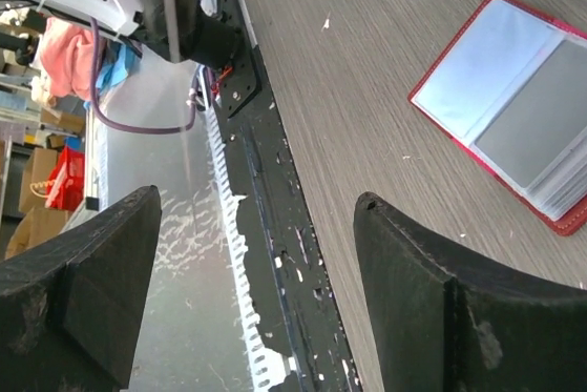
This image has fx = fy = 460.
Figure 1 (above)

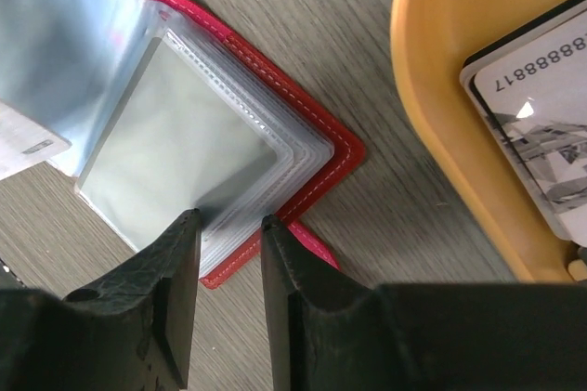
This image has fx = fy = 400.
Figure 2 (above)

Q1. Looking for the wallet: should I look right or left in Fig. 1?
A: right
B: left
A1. A: right

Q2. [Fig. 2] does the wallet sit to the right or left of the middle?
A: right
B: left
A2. B: left

